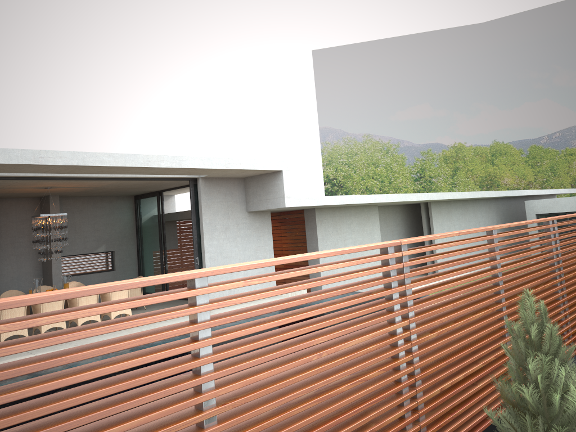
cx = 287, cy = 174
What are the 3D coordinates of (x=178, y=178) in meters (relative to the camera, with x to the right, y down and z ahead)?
(-2.69, 0.11, 12.16)

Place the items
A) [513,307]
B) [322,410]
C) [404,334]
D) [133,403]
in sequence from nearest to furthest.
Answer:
[133,403] < [322,410] < [404,334] < [513,307]

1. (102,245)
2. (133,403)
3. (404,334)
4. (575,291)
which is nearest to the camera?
(133,403)

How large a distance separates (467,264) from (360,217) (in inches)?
306

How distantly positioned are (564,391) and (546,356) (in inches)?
11.9

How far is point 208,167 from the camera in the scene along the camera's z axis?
1075 centimetres

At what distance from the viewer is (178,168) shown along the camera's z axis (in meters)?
10.3

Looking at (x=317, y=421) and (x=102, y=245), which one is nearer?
(x=317, y=421)

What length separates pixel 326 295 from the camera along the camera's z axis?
3169 millimetres

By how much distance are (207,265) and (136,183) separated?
9.09 feet

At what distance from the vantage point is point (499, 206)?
2495cm

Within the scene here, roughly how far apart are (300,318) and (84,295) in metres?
1.33

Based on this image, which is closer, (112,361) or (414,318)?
(112,361)

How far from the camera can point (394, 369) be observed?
146 inches

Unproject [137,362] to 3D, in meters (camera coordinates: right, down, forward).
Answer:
(-0.68, 0.85, 2.23)

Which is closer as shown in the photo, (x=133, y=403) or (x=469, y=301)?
(x=133, y=403)

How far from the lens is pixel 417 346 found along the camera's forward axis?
12.7 ft

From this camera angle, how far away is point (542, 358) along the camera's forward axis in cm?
338

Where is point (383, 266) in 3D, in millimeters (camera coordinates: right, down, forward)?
(711, 686, 3684)

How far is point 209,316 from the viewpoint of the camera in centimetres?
257

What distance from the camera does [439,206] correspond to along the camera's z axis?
67.7ft

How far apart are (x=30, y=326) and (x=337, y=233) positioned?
46.6 feet

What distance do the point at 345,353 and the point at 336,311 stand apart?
24.9ft
